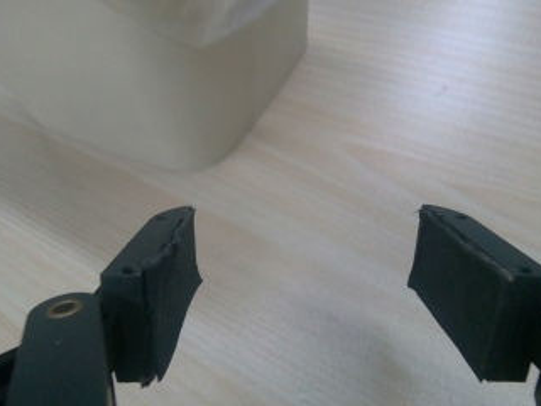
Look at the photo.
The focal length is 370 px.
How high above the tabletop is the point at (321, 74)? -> 0mm
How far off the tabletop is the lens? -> 140mm
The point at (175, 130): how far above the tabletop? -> 30mm
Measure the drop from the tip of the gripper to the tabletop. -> 44mm
